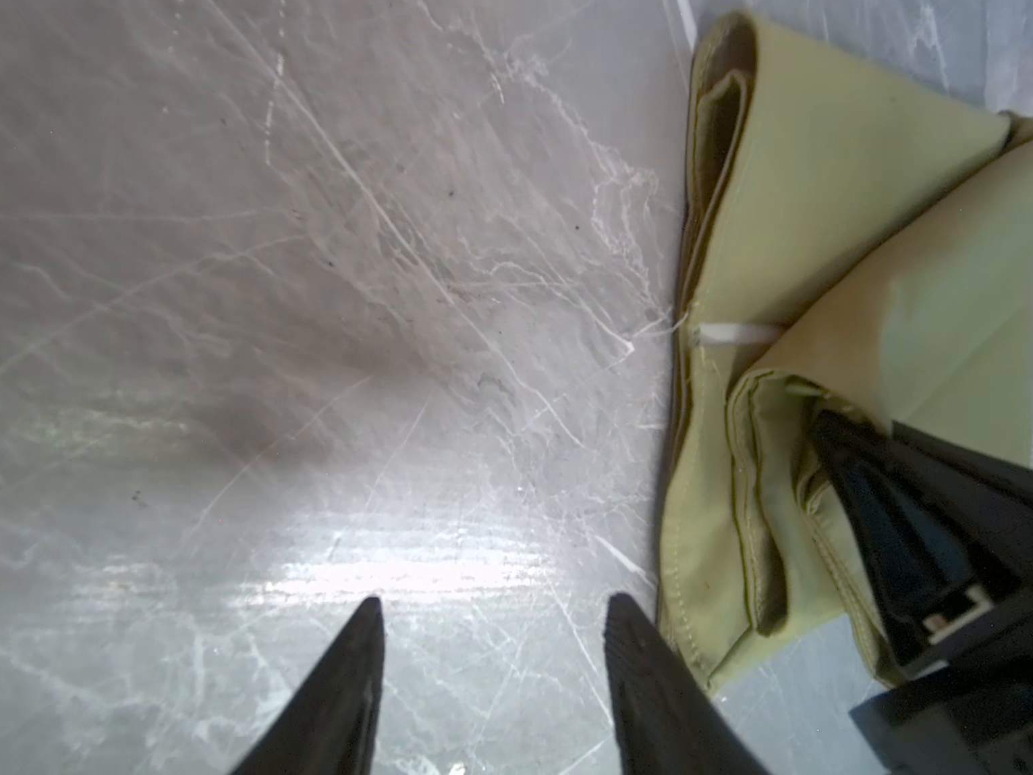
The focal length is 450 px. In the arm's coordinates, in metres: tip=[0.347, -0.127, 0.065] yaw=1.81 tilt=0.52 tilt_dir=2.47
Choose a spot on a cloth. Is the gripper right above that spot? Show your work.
Cloth: at (868, 196)
Spot straight below the gripper: (435, 514)
Offset right in the image ≈ 0.188 m
Offset up in the image ≈ 0.098 m
Image right, in the arm's axes = (cos(yaw), sin(yaw)) = (cos(1.81), sin(1.81)) = (-0.237, 0.972)
Image up, in the arm's axes = (-sin(yaw), cos(yaw)) = (-0.972, -0.237)
Move = offset right * image right + offset up * image up = 0.188 * (-0.237, 0.972) + 0.098 * (-0.972, -0.237) = (-0.140, 0.160) m
Target = tip + move = (0.347, -0.127) + (-0.140, 0.160) = (0.207, 0.033) m
Length of the move = sqrt((-0.140)^2 + 0.160^2) = 0.213 m
Lined up (within 0.02 m)? 0.213 >= 0.02, so no
